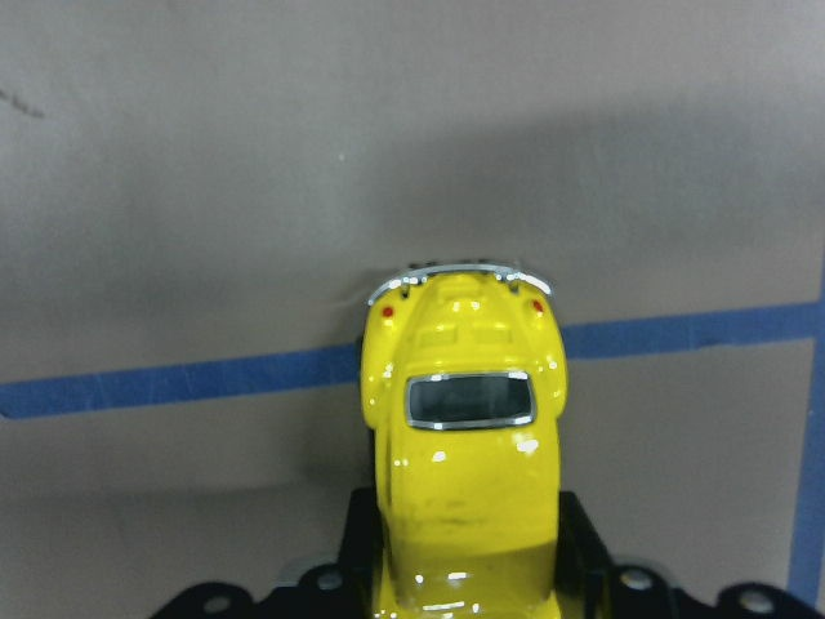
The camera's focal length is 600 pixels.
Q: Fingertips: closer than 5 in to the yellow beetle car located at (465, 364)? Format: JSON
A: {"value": true}
